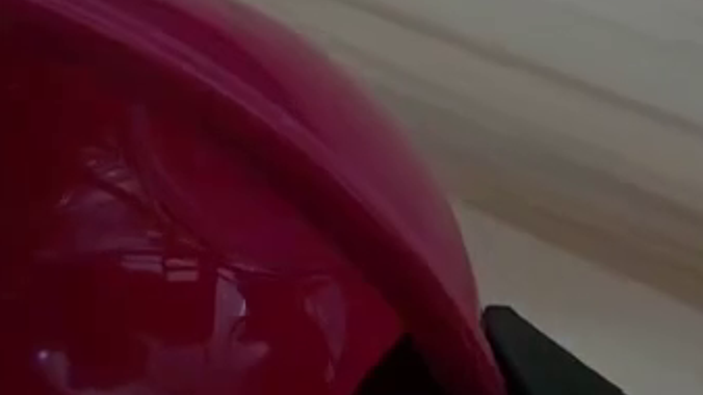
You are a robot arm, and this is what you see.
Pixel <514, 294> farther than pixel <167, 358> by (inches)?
roughly 3.5 inches
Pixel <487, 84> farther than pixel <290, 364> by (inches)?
roughly 3.9 inches
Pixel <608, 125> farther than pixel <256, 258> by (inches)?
roughly 3.1 inches
